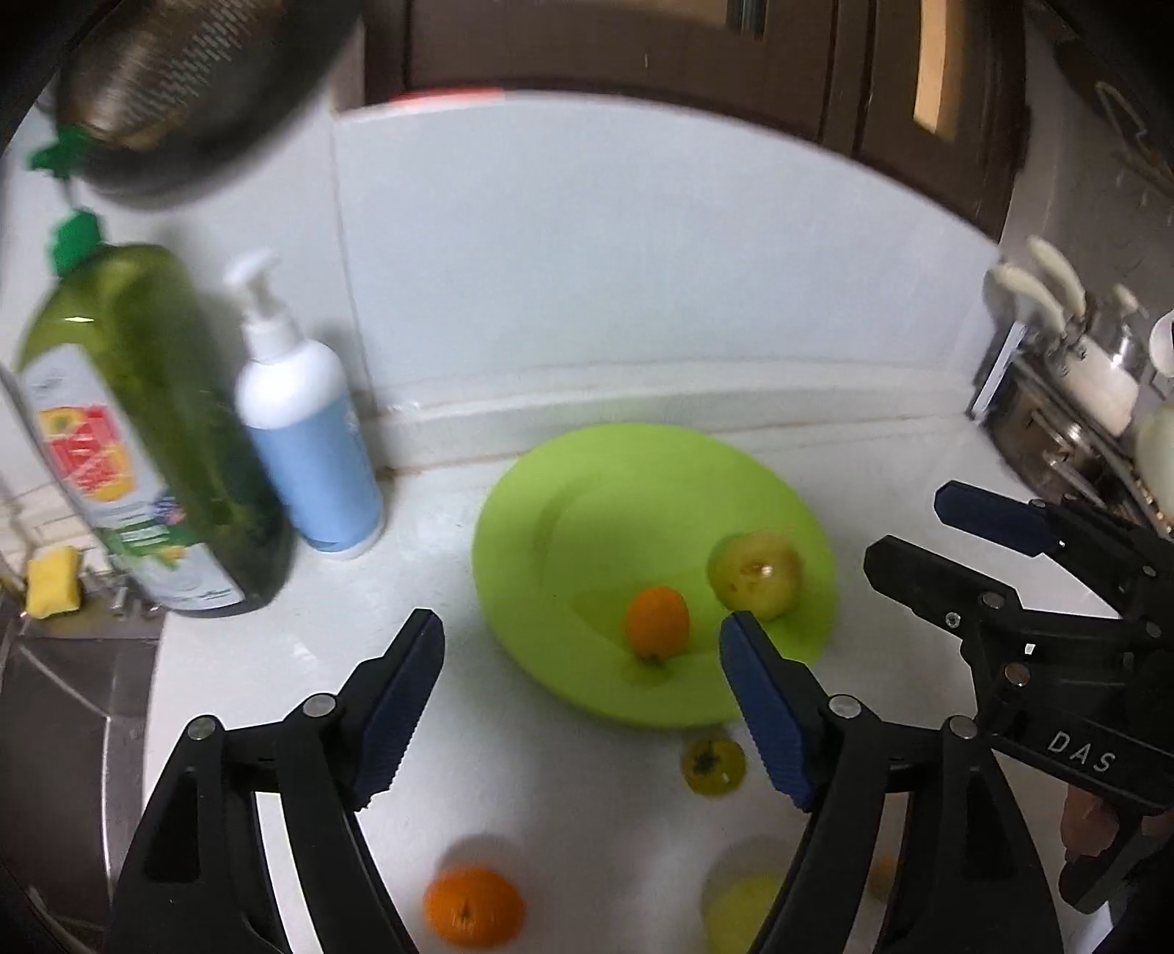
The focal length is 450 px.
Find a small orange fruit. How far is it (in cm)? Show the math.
Position in the image: (655, 623)
Endpoints: (656, 586), (656, 662)
Span in the image = 662 - 586 = 76 px
Real span ~ 3.8 cm
Depth = focal length * real span / span in the image = 450 * 3.8 / 76 = 22.5 cm
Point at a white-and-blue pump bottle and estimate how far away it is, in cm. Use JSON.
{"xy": [307, 439], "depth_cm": 18.7}
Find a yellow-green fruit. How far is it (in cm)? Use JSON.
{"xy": [756, 572], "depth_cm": 21.2}
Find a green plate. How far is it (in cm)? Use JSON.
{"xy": [588, 486], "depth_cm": 30.2}
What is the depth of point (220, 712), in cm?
17.3
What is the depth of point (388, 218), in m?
0.202
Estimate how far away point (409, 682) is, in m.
0.088
